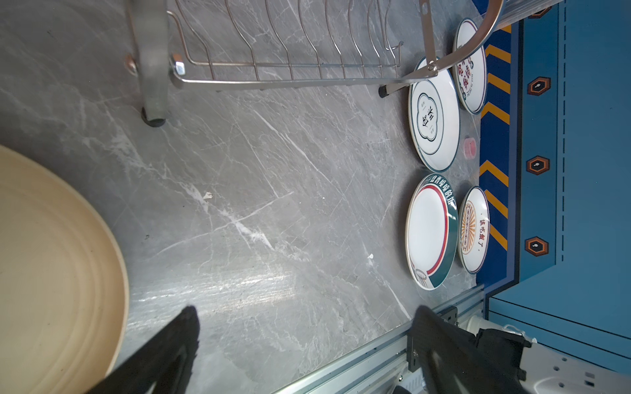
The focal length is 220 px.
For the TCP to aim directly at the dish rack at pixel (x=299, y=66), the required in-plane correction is 6 millimetres left and 96 millimetres up.
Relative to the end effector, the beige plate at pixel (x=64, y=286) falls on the left.
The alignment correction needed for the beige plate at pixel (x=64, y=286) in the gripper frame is 161 millimetres left and 31 millimetres down.
